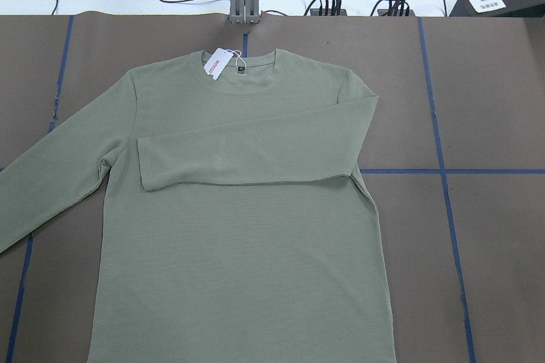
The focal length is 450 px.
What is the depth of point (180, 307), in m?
0.80
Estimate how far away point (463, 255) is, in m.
0.84
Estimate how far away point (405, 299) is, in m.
0.81
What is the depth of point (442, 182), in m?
0.90
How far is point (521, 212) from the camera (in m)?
0.87
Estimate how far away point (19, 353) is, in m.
0.77
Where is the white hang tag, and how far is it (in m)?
(219, 60), 0.984 m
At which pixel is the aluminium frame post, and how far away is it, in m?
(244, 9), 0.990 m
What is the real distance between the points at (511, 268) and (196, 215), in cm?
59.8
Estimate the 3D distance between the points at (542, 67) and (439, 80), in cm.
23.8
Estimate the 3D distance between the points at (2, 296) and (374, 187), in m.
0.72
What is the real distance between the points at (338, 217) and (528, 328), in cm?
38.5
